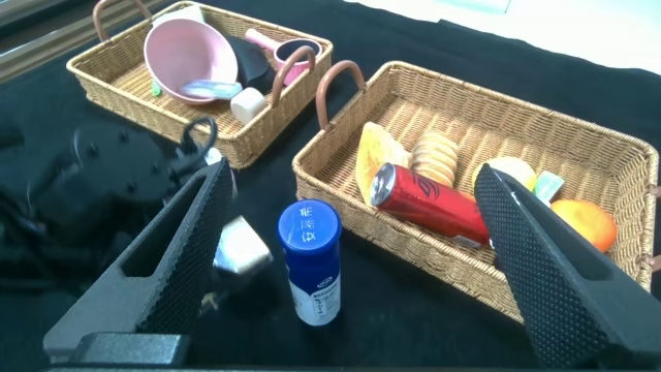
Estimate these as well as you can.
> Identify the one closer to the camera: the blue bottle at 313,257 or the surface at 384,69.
blue bottle at 313,257
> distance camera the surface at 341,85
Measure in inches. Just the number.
25.3
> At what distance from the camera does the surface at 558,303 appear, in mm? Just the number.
81
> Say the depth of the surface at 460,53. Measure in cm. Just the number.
70.0
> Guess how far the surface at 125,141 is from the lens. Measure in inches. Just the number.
8.6
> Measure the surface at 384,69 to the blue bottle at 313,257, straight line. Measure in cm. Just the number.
41.9
